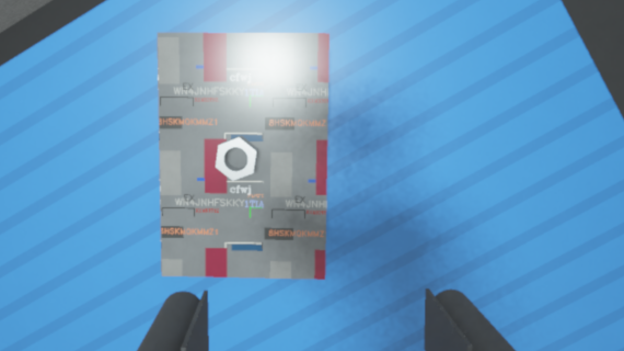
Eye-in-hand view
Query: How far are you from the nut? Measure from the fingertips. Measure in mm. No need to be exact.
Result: 244 millimetres away.
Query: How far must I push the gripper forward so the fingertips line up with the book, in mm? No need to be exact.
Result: About 247 millimetres.
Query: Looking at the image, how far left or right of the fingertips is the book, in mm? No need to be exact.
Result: For the book: 3 millimetres left.
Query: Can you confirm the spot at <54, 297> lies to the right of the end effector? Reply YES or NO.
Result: NO
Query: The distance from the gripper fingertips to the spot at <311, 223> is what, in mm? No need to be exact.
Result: Around 252 millimetres to the spot at <311, 223>.
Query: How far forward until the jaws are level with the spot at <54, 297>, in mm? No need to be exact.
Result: Approx. 267 millimetres.
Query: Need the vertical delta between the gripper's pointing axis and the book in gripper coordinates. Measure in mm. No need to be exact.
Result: I'd say 9 millimetres up.
